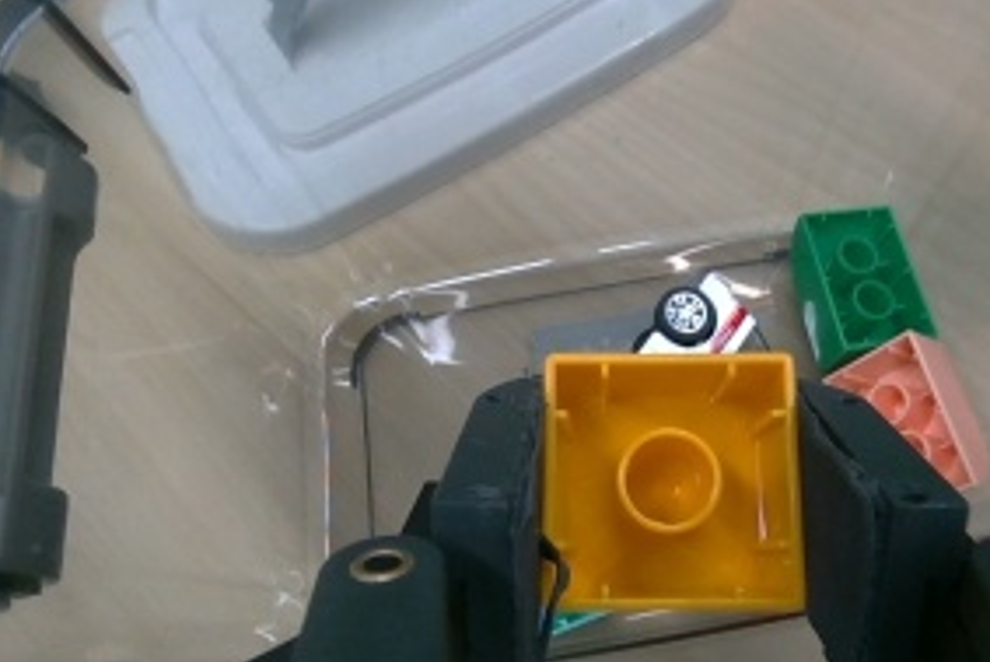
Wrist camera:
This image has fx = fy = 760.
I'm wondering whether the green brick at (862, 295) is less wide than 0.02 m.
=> no
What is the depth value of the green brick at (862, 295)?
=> 0.239 m
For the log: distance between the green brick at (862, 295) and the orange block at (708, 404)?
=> 0.158 m
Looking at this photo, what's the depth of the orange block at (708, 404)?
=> 0.099 m
